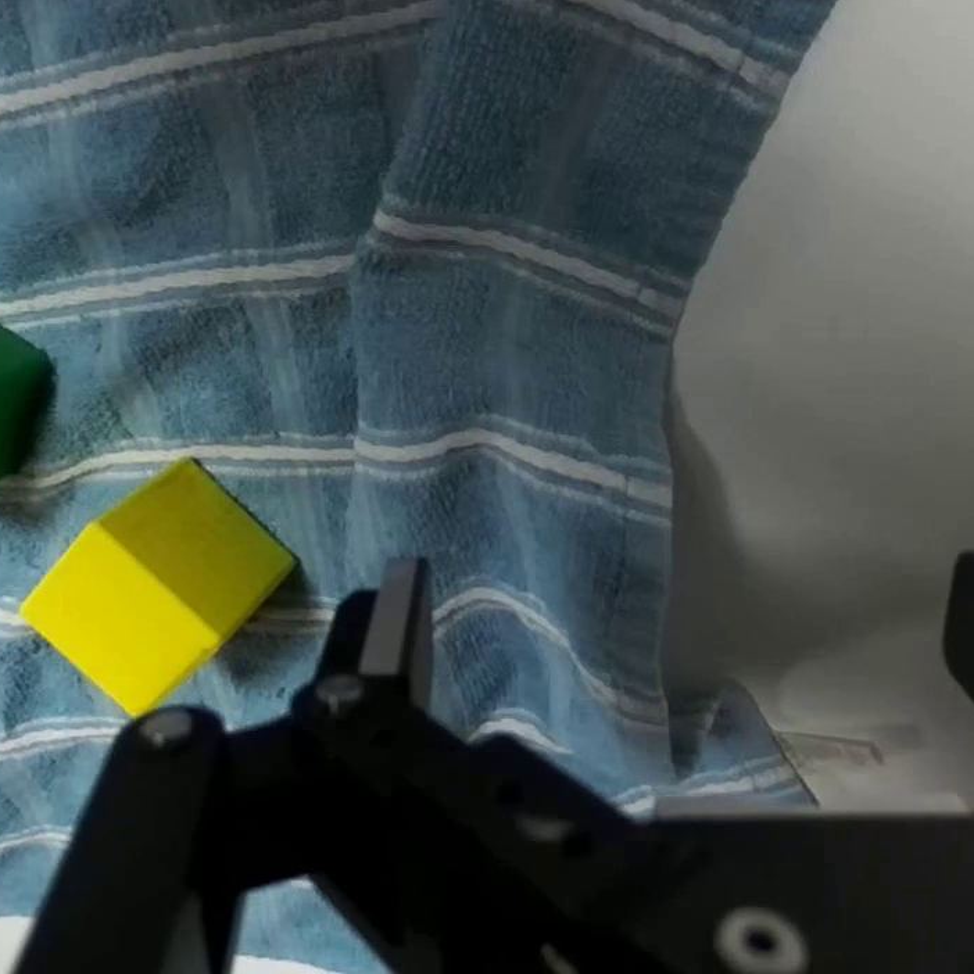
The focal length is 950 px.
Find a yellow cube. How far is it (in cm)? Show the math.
Position in the image: (171, 569)
Edge pixels: (77, 667), (235, 502)
Apparent span = √((235 - 77)² + (667 - 502)²) = 228 px
Real span ≈ 6.6 cm
Distance from the camera = focal length × real span / apparent span = 950 × 6.6 / 228 = 27.5 cm
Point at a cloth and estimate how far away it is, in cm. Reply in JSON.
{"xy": [330, 201], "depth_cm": 25.7}
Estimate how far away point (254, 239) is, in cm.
26.6
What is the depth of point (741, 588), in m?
0.277
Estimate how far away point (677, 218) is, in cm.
23.3
